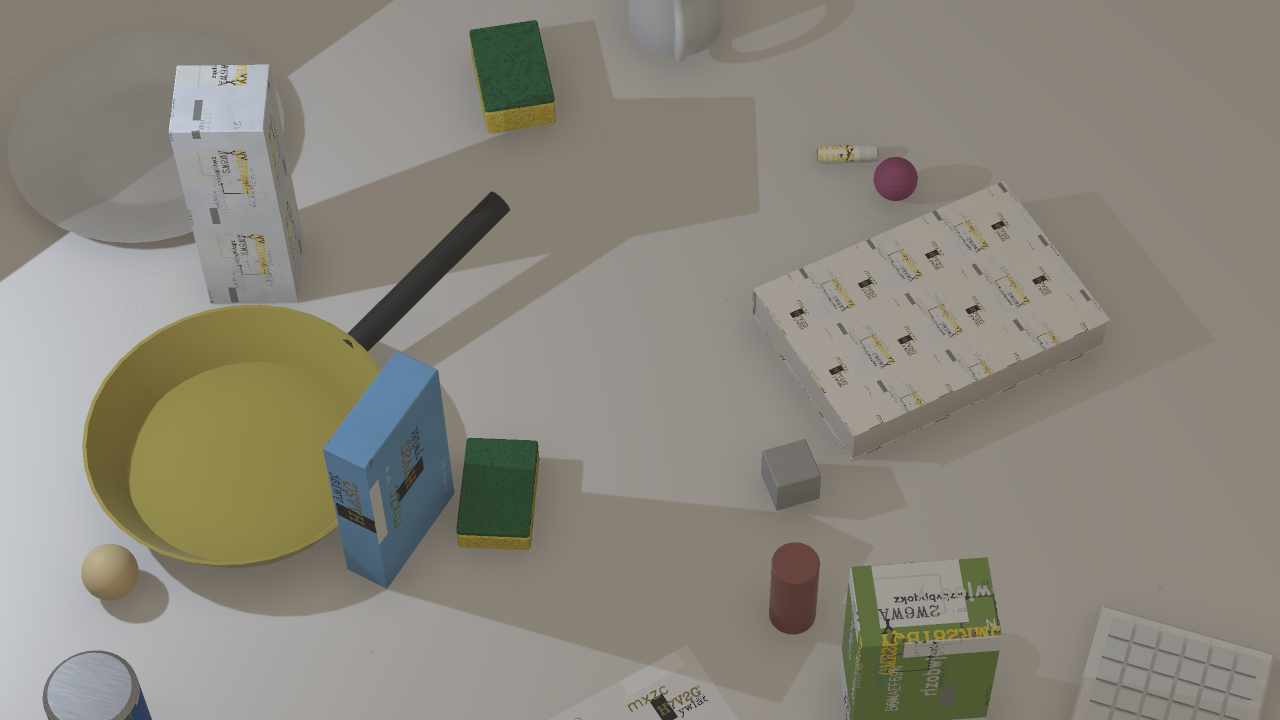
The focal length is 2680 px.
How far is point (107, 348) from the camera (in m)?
2.161
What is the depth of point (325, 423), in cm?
211.2
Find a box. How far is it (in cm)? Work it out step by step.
Pixel: (390, 469)
Endpoints: (341, 538), (441, 396)
Size in the image = sqrt((441 - 341)**2 + (538 - 396)**2) = 174 px
Physical size ~ 13.3 cm
Distance from the camera = focal length * physical size / size in the image = 2680 * 13.3 / 174 = 204.9 cm
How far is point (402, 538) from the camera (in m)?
2.014
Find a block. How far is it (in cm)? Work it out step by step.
Pixel: (790, 474)
Endpoints: (782, 445), (799, 503)
Size in the image = sqrt((799 - 782)**2 + (503 - 445)**2) = 60 px
Physical size ~ 4.7 cm
Distance from the camera = focal length * physical size / size in the image = 2680 * 4.7 / 60 = 209.9 cm
